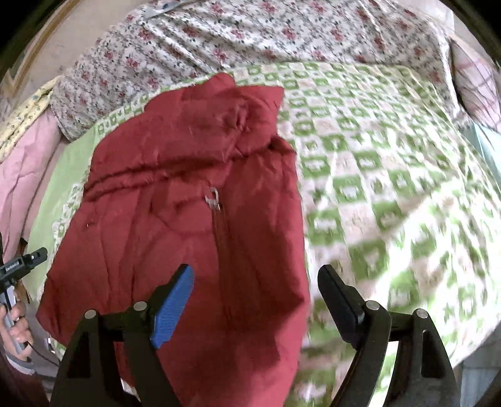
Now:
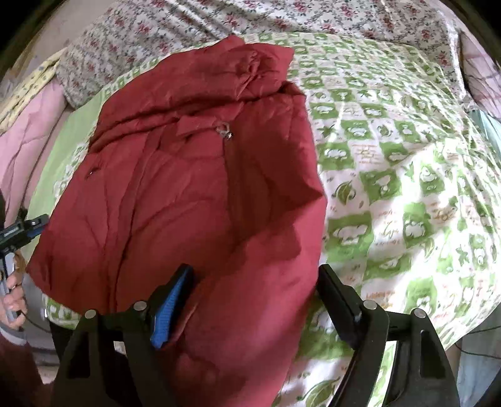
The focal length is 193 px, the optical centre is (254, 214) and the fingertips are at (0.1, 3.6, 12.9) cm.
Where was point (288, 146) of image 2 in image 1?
[276, 233]
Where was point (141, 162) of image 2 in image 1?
[135, 223]
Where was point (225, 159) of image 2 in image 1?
[215, 236]
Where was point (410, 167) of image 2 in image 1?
[401, 235]
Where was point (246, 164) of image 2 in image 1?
[236, 242]
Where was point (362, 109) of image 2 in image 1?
[355, 160]
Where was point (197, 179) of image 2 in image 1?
[189, 259]
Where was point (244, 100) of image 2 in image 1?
[233, 159]
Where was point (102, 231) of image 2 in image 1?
[105, 290]
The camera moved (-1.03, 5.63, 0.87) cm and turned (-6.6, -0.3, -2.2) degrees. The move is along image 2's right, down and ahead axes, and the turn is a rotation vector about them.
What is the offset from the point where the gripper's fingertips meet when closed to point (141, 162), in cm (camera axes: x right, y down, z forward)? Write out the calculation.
In image 1: (135, 223)
Lens distortion: too large to triangulate
Depth ≈ 24.4 cm
Right of the camera ≈ -16.7 cm
Down from the camera ≈ -7.8 cm
From the fingertips = (right, down, depth) - fingertips = (-16.7, -7.8, 24.4) - (0.1, 3.6, 12.9) = (-16.8, -11.4, 11.5) cm
Between the fingers? no
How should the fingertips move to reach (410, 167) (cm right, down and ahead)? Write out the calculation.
In image 1: (401, 235)
Lens distortion: too large to triangulate
Depth ≈ 14.1 cm
Right of the camera ≈ 15.7 cm
Down from the camera ≈ -4.7 cm
From the fingertips = (right, down, depth) - fingertips = (15.7, -4.7, 14.1) - (0.1, 3.6, 12.9) = (15.6, -8.3, 1.2) cm
Between the fingers? no
